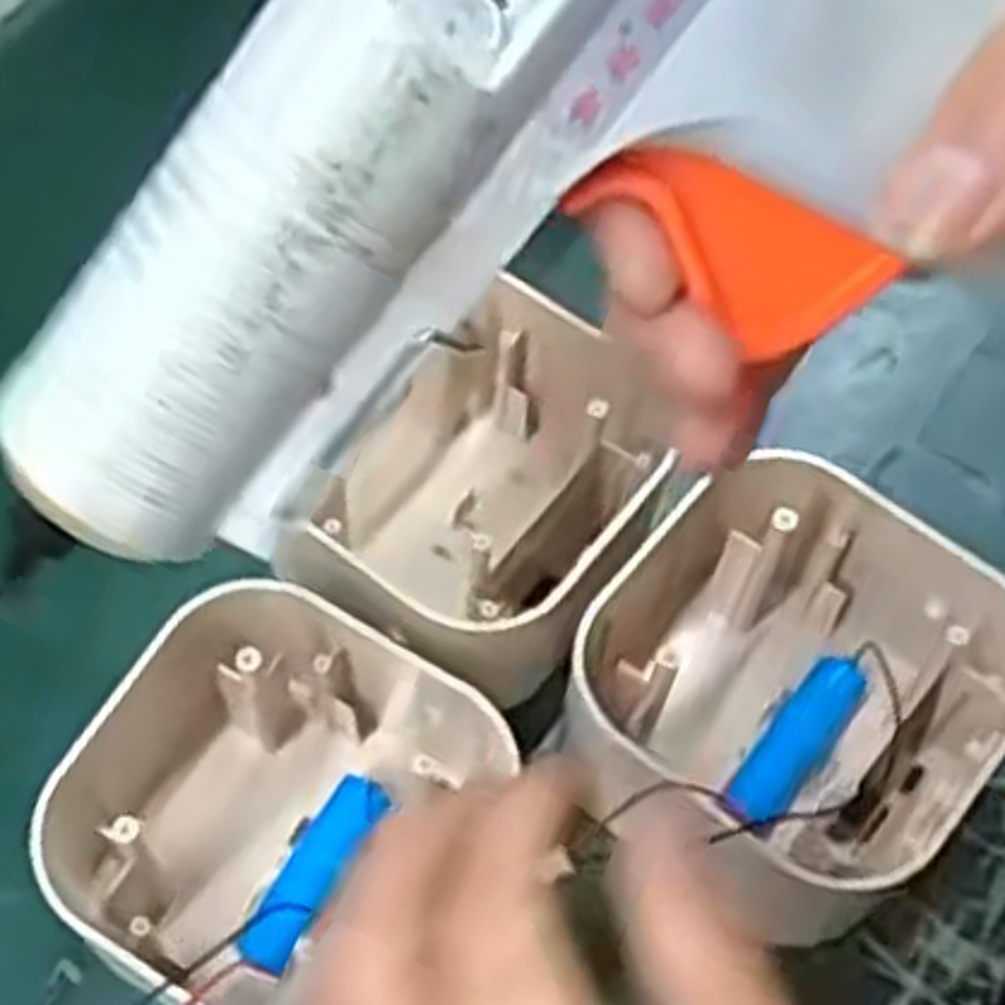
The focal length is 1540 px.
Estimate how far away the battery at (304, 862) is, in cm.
36.9
